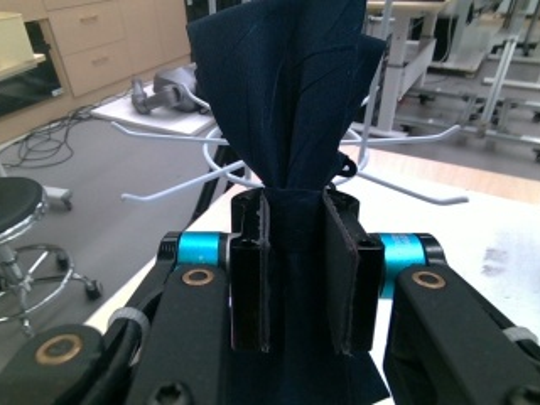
> Can you tell how far the spot at pixel x=188, y=102 is from the camera in meters?
approximately 2.30 metres
> Straight-line distance, the spot at pixel x=174, y=127 to the spot at pixel x=9, y=81 in meters?
approximately 1.04 metres
> For this image, is the spot at pixel x=9, y=81 less than 4 metres away from the camera? Answer yes or no.
yes
> Need depth of the spot at pixel x=341, y=59 from the camera. [meters]
approximately 0.08 metres
> The spot at pixel x=471, y=32 — depth in meters?
approximately 3.27 metres
> How far back from the lens is the spot at pixel x=174, y=127 in meters?
approximately 2.23 metres
> Does the spot at pixel x=103, y=85 lie farther from the camera than the spot at pixel x=282, y=44? Answer yes or no.
yes
